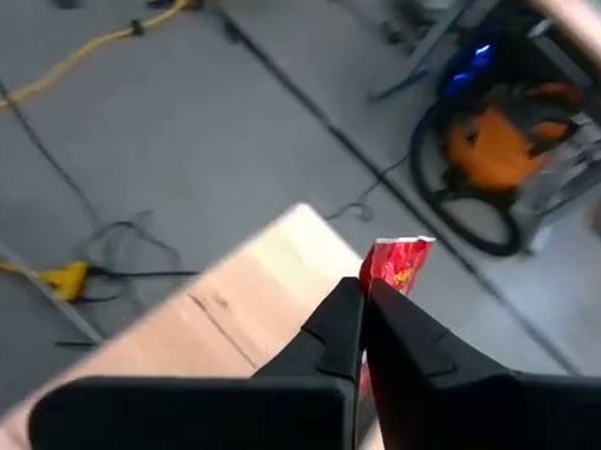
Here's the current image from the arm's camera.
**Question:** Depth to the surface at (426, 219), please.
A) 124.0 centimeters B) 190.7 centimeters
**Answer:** B)

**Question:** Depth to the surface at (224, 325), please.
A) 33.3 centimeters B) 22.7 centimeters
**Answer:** A)

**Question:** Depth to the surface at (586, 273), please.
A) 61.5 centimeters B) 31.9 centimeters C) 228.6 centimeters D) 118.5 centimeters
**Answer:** C)

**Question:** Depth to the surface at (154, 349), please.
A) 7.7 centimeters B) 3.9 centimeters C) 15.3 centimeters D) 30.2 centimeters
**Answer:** D)

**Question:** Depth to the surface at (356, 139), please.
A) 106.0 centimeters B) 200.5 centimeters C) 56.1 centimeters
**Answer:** B)

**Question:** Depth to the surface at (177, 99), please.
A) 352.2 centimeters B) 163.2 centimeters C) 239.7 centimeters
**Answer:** B)

